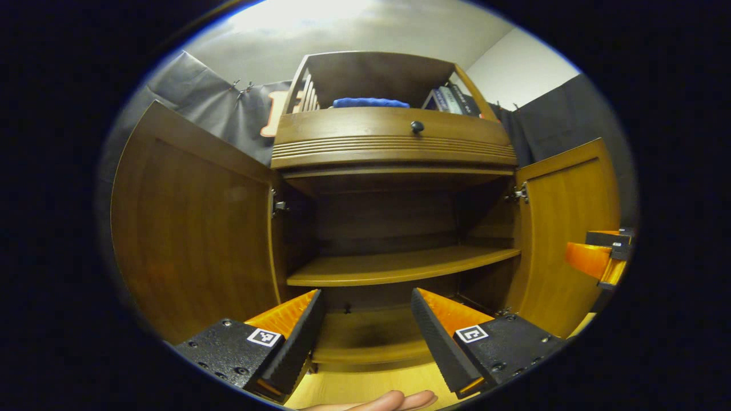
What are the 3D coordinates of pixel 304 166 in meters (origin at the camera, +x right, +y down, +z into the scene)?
(-0.096, -0.082, 0.304)

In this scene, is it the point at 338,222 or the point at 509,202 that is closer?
the point at 509,202

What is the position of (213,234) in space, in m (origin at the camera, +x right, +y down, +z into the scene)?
(-0.154, 0.031, 0.149)

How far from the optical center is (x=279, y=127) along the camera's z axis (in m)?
0.32

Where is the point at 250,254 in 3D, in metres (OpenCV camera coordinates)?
(-0.149, 0.071, 0.215)

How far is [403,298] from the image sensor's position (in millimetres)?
631

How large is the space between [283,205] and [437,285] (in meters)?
0.65

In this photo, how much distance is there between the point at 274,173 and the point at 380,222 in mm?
428

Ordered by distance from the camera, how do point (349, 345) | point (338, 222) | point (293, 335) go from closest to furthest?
point (293, 335)
point (349, 345)
point (338, 222)

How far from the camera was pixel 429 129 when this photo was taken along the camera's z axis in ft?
1.04

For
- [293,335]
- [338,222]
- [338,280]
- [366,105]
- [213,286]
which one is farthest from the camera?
[338,222]

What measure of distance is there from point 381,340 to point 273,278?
0.39 m

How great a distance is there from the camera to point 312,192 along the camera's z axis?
0.49 metres

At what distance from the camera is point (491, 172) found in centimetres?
32.4

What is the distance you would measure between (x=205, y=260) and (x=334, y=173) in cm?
24.6

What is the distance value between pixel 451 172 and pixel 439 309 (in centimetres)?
29.3

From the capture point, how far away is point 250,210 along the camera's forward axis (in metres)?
0.23

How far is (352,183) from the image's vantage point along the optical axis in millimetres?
414

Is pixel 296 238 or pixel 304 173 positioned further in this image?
pixel 296 238

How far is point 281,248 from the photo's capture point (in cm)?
30.5

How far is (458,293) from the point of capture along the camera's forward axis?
62.4 cm

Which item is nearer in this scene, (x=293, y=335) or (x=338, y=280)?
(x=293, y=335)
